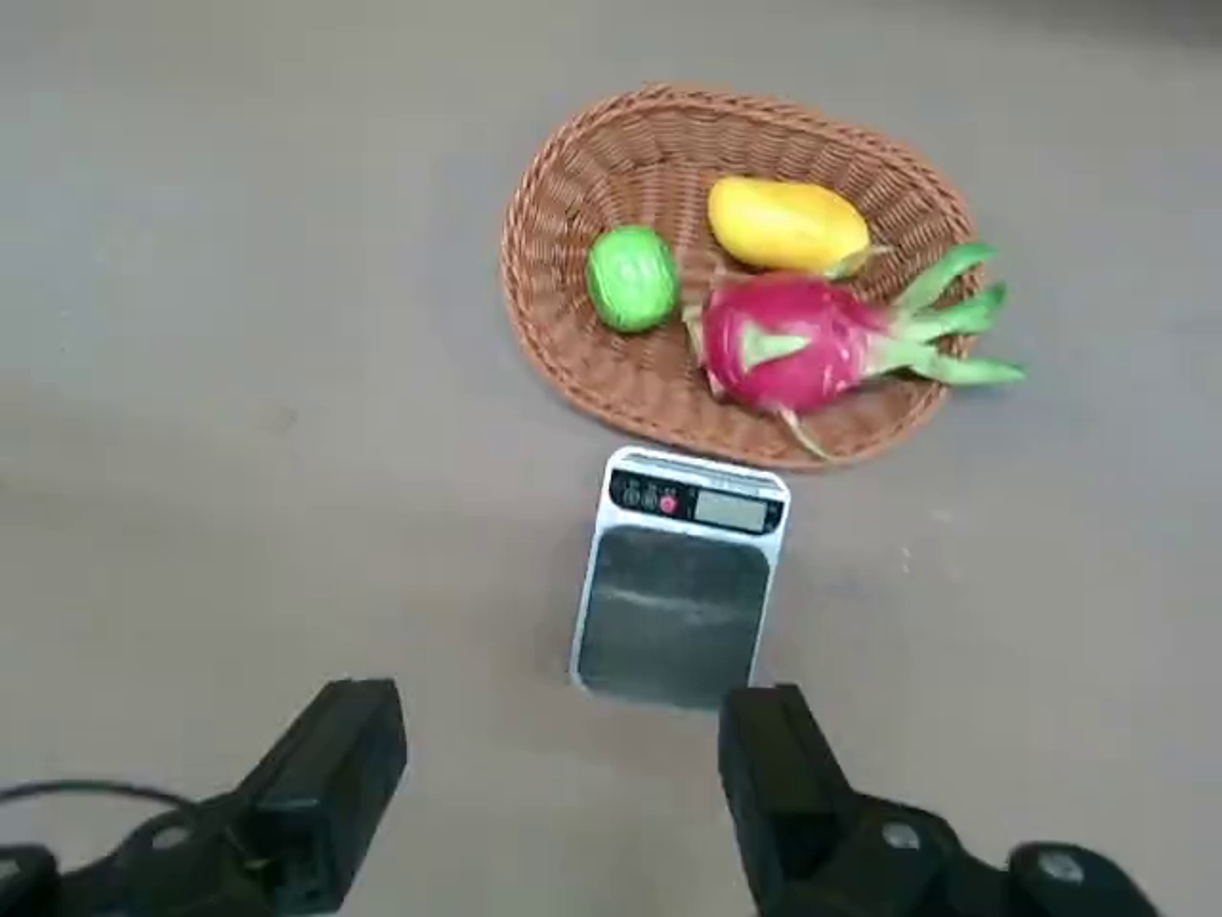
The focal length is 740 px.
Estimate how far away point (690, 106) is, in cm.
51.0
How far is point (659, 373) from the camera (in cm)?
58.8
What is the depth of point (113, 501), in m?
0.627
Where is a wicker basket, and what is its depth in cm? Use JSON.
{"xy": [638, 157], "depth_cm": 55.8}
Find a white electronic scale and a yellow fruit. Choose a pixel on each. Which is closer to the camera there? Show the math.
White electronic scale: at (690, 530), depth ≈ 59.1 cm
Yellow fruit: at (774, 224), depth ≈ 51.9 cm
Depths: 51.9 < 59.1
Closer to the camera: yellow fruit
